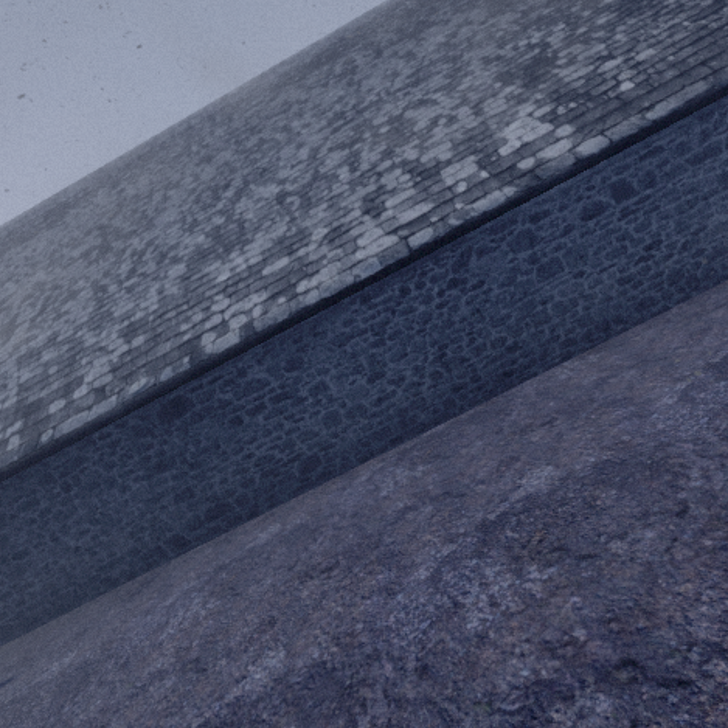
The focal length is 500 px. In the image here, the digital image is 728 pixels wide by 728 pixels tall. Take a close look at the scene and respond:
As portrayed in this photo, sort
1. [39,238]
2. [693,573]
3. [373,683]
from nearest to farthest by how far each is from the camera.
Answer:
[693,573] → [373,683] → [39,238]

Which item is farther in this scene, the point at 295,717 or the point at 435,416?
the point at 435,416

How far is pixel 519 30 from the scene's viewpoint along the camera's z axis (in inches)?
387

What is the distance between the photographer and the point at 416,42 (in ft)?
36.8

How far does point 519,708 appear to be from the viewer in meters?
3.13

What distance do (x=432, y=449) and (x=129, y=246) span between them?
27.7 feet

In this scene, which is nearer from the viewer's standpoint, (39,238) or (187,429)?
(187,429)

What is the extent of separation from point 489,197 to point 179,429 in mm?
6607

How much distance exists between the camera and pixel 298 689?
4448 millimetres

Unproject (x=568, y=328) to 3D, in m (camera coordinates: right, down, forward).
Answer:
(3.50, -0.62, 8.11)

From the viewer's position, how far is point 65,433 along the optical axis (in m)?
9.08

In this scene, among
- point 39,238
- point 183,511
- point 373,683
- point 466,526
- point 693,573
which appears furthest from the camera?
point 39,238

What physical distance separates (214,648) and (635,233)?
27.2ft

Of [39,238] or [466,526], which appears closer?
[466,526]

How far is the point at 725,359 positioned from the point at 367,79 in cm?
962

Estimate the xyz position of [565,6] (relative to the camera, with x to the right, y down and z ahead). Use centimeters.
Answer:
(418, -737, 959)

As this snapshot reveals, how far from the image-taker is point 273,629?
5548 millimetres

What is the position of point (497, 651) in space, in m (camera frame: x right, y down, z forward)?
(0.99, 2.08, 3.62)

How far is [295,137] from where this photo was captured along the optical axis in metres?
11.2

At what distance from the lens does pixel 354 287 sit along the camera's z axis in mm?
8129

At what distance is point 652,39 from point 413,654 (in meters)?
10.1

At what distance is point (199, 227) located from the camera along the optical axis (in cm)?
1083

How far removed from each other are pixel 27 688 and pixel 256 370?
5440 millimetres
